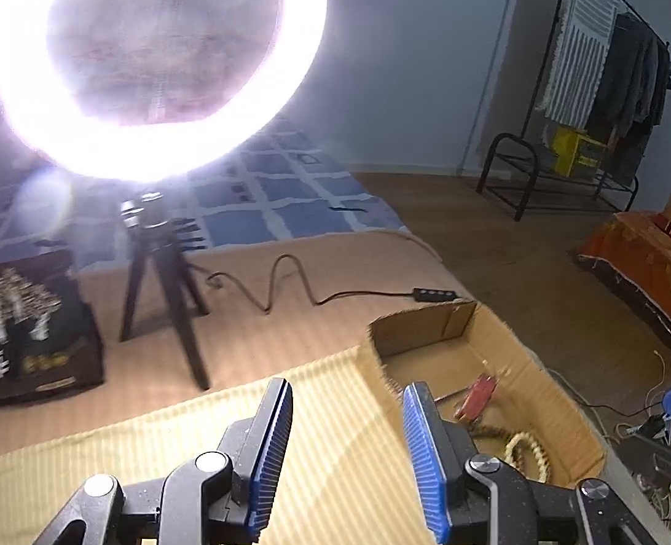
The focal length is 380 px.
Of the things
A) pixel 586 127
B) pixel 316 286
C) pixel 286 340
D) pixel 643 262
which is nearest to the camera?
pixel 286 340

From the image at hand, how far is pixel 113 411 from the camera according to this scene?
31.8 cm

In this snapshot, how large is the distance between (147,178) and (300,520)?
0.308 meters

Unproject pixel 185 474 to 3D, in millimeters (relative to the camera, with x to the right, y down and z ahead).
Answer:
(-33, 44, 70)

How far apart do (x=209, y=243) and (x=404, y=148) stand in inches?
60.68

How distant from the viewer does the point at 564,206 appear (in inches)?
81.18

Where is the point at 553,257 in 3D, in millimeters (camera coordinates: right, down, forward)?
(957, -77, 1474)

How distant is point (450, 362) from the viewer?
433 millimetres

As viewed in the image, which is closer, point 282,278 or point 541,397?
point 541,397

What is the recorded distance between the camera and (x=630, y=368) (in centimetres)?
95.2

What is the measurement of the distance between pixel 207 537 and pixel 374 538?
0.275 metres

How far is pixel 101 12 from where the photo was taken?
6.92 inches

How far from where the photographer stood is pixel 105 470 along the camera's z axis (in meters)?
0.263

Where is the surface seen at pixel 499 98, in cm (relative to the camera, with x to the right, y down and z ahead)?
(94.0, -102.6, 189.5)

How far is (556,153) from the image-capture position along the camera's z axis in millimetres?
1791

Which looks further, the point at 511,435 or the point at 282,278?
the point at 282,278

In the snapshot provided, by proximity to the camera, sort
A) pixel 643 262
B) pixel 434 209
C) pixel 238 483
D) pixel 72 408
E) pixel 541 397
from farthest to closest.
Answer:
pixel 434 209 → pixel 643 262 → pixel 541 397 → pixel 72 408 → pixel 238 483

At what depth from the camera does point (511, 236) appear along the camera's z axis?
5.124 ft

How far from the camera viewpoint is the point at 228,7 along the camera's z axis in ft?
0.753

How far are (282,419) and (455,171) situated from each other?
2.232 metres

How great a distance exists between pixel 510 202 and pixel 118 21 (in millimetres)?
1953

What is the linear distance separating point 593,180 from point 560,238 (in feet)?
2.191
